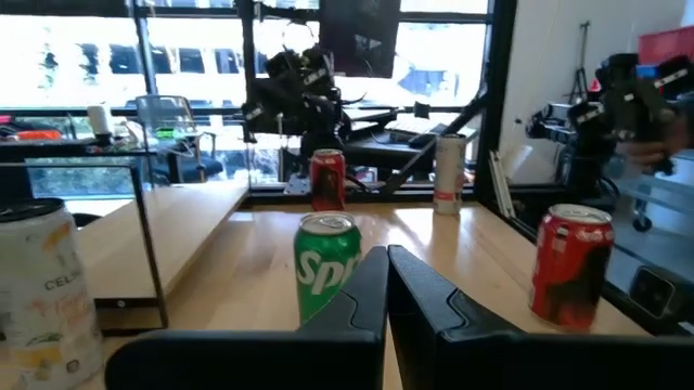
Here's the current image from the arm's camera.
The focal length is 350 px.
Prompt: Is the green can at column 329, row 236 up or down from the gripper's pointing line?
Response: Go down.

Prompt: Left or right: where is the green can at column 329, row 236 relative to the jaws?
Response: Left!

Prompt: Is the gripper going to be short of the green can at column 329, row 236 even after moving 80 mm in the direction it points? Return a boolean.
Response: true

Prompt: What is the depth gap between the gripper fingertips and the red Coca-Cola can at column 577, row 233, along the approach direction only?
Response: 209 mm.

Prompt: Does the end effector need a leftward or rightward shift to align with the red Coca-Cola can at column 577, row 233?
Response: Confirmed: right.

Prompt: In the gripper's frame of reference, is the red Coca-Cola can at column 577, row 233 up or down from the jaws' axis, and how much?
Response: Go 91 mm down.

